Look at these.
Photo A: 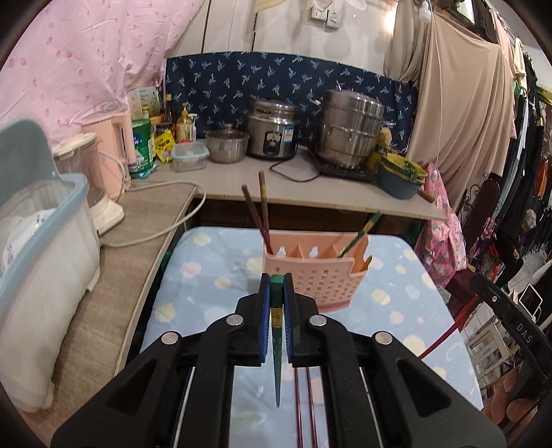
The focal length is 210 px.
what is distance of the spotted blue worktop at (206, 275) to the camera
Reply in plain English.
It's 425 mm away.

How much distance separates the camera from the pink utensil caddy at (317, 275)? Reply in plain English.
The camera is 320 mm from the pink utensil caddy at (317, 275).

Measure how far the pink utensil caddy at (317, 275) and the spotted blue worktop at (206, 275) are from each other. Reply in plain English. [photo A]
They're about 239 mm apart.

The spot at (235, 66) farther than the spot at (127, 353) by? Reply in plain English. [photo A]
643 mm, approximately.

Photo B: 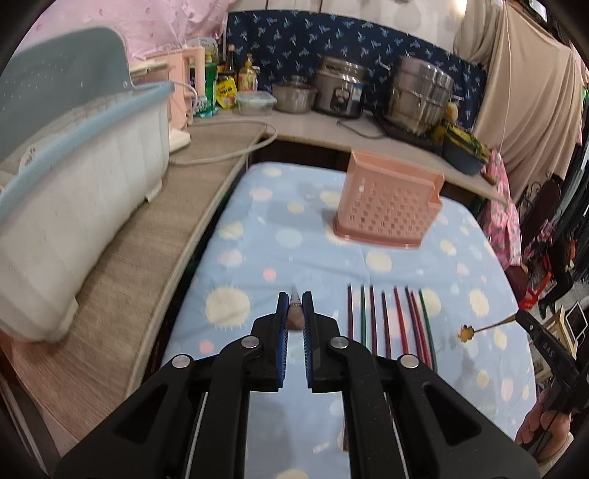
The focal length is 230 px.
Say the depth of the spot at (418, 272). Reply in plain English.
366 mm from the camera.

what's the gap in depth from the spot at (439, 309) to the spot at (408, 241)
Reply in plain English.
By about 87 mm.

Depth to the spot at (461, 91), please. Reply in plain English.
777 mm or so.

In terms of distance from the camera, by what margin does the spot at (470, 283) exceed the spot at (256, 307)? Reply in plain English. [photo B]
About 66 mm.

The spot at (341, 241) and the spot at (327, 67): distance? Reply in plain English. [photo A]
approx 999 mm

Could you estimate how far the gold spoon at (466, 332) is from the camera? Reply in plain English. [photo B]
Close to 272 mm.

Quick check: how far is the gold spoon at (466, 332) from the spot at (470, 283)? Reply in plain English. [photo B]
Approximately 132 mm.

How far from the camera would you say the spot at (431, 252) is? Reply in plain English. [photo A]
About 869 mm from the camera.

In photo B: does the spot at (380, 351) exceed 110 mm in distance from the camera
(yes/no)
yes

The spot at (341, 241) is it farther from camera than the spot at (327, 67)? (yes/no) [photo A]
no

